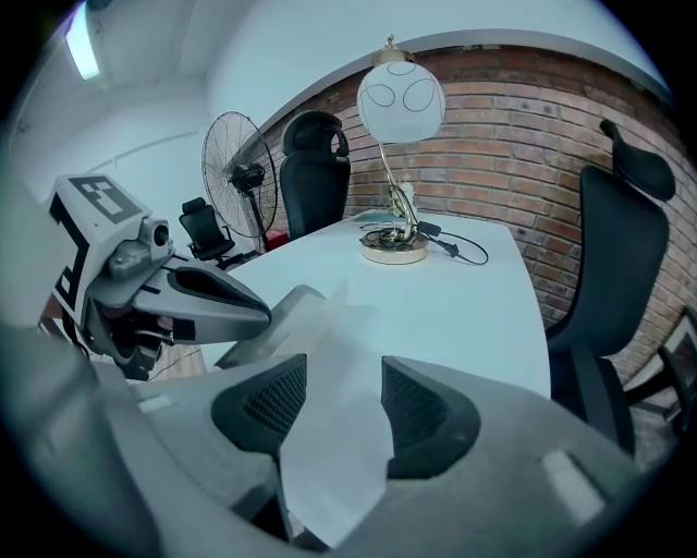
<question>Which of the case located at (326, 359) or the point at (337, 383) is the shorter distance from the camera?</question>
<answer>the point at (337, 383)</answer>
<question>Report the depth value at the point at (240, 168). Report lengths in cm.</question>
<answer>79.3 cm</answer>
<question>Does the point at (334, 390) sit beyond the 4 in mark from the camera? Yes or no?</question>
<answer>yes</answer>
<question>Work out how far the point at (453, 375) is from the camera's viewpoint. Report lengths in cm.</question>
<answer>6.4 cm</answer>
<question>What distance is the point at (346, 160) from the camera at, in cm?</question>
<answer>59.1 cm</answer>
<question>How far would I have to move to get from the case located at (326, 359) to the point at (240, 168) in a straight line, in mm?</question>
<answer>1142 mm</answer>
